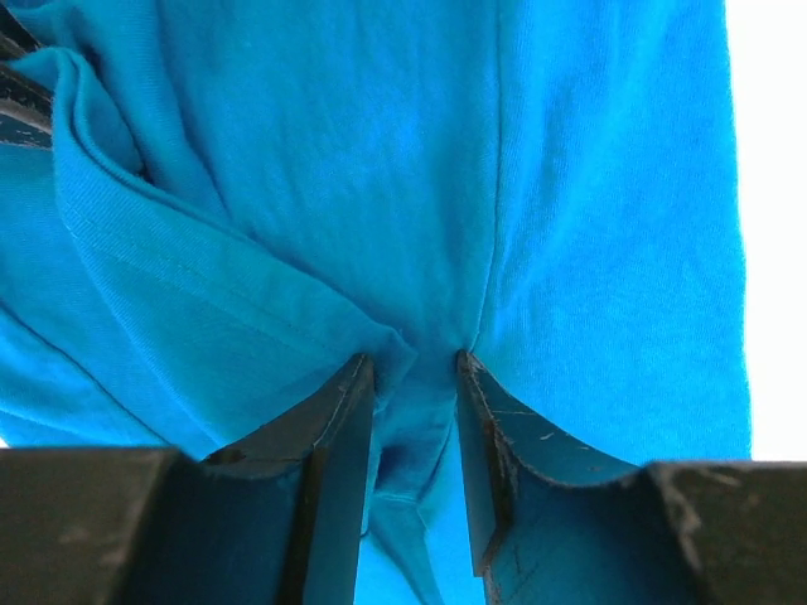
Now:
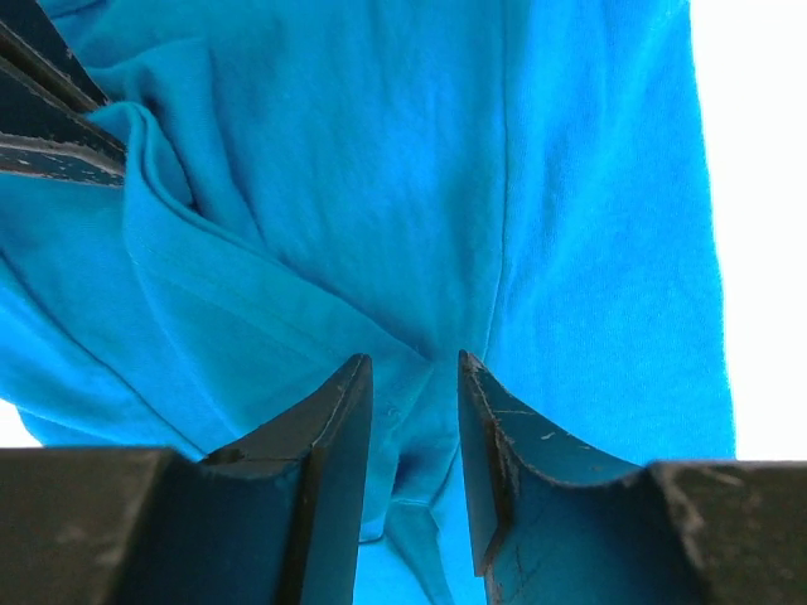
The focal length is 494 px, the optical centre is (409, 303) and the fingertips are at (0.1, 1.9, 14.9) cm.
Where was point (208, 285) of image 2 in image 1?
[161, 262]
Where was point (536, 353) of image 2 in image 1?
[531, 340]
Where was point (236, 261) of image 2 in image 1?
[191, 235]
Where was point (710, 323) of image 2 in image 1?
[728, 309]
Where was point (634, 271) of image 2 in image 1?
[645, 249]
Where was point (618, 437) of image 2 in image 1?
[621, 436]
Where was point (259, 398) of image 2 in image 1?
[228, 388]
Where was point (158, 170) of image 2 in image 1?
[90, 127]
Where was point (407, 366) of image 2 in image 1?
[391, 352]
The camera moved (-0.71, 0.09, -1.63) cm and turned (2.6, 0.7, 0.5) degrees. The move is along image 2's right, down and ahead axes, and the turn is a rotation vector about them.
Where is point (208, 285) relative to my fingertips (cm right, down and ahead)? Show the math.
In image 1: (161, 262)
Lens distortion: small
Corrected for the turn = (161, 262) rotated by (-2.6, -0.7, -0.5) degrees = (154, 287)
Disparity in x = 154 - 208 = -54 px
Pixels from centre = 154 - 409 = -255 px
Depth = (focal length · move right - pixels from centre · move ahead) / disparity = (494 · (-0.71) - (-255) · (-1.63)) / (-54) = (-350.74 - 415.65) / (-54) = -766.39 / (-54) = 14.2 cm
Right of the camera = (x - centre x) · depth / focal length = (208 - 409) · 14.2 / 494 = -5.8 cm
Down from the camera = (y - centre y) · depth / focal length = (285 - 303) · 14.2 / 494 = -0.5 cm
Offset = (right, down, depth) - fingertips = (-5.8, -0.5, 14.2) - (0.1, 1.9, 14.9) = (-5.9, -2.4, -0.7) cm
Between the fingers? no
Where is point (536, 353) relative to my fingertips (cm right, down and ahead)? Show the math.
In image 1: (531, 340)
Lens distortion: small
Corrected for the turn = (531, 340) rotated by (-2.6, -0.7, -0.5) degrees = (526, 361)
Disparity in x = 526 - 536 = -10 px
Pixels from centre = 526 - 409 = 117 px
Depth = (focal length · move right - pixels from centre · move ahead) / disparity = (494 · (-0.71) - 117 · (-1.63)) / (-10) = (-350.74 - (-190.71)) / (-10) = -160.03 / (-10) = 16.0 cm
Right of the camera = (x - centre x) · depth / focal length = (536 - 409) · 16.0 / 494 = 4.1 cm
Down from the camera = (y - centre y) · depth / focal length = (353 - 303) · 16.0 / 494 = 1.6 cm
Offset = (right, down, depth) - fingertips = (4.1, 1.6, 16.0) - (0.1, 1.9, 14.9) = (4.0, -0.3, 1.1) cm
Between the fingers? maybe
